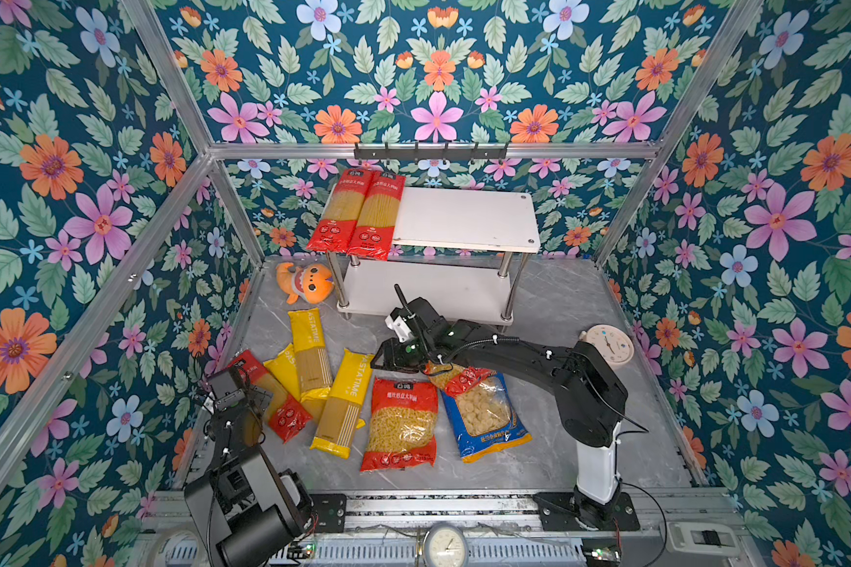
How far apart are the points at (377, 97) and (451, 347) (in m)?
0.622
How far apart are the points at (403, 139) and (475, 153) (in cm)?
19.1
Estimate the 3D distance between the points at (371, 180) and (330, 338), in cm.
45.6
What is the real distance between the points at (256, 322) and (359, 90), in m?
0.708
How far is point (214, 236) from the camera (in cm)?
103.2
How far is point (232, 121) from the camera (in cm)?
89.7
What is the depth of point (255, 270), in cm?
126.9
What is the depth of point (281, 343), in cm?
103.3
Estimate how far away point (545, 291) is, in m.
1.145
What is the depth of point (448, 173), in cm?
102.3
